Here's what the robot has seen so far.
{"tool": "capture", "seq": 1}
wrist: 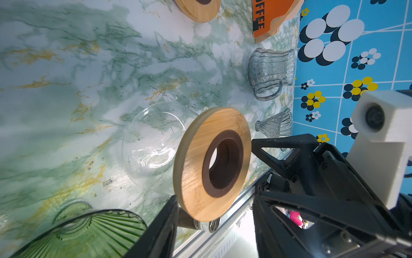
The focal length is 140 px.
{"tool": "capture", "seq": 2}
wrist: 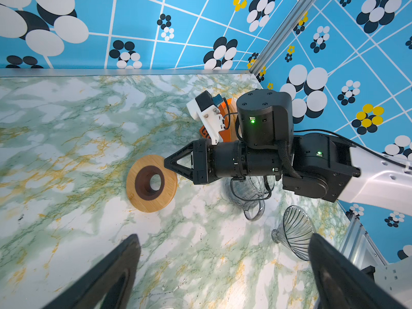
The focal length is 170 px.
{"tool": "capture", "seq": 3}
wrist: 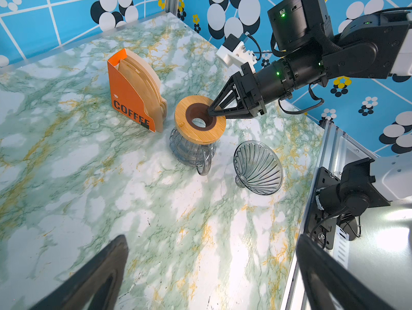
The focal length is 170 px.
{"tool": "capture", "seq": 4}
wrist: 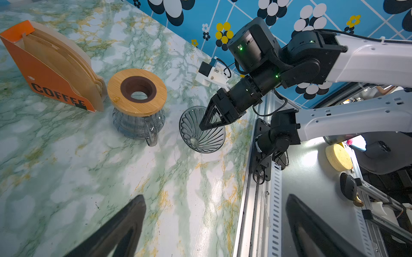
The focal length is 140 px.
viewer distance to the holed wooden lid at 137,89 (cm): 28.7
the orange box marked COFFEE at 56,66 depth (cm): 25.1
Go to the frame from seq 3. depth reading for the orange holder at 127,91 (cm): 33.6
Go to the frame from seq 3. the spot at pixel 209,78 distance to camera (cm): 53.7
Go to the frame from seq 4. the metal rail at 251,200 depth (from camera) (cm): 37.9
